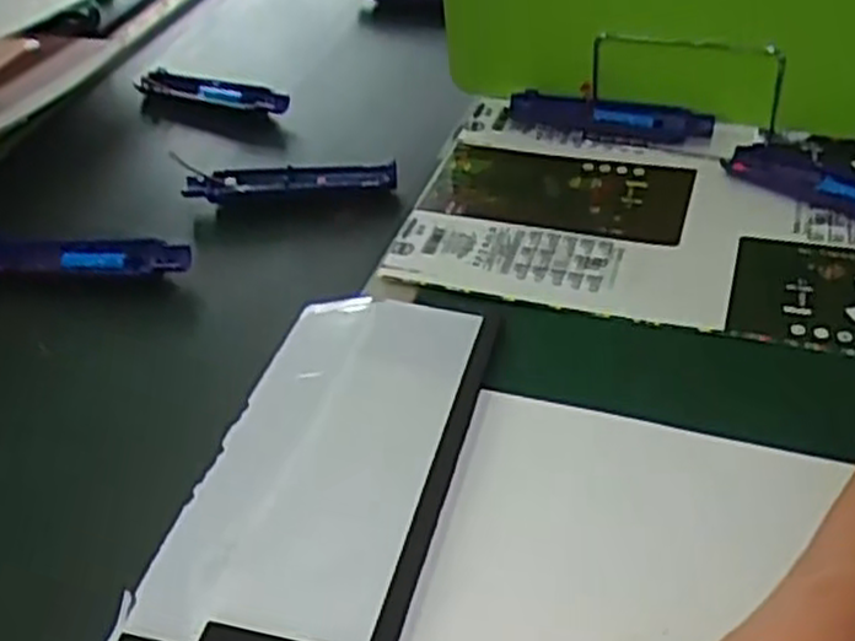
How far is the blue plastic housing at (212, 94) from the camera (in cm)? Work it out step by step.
Edge pixels: (139, 78), (289, 104)
Real span ≈ 15.2 cm
Apparent span = sqrt((289 - 139)^2 + (104 - 78)^2) = 152 px
Focal length ≈ 920 px
Depth = focal length * real span / apparent span = 920 * 15.2 / 152 = 92.0 cm
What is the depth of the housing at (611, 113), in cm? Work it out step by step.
Edge pixels: (508, 107), (713, 130)
Real span ≈ 17.2 cm
Apparent span = sqrt((713 - 508)^2 + (130 - 107)^2) = 206 px
Depth = focal length * real span / apparent span = 920 * 17.2 / 206 = 76.8 cm
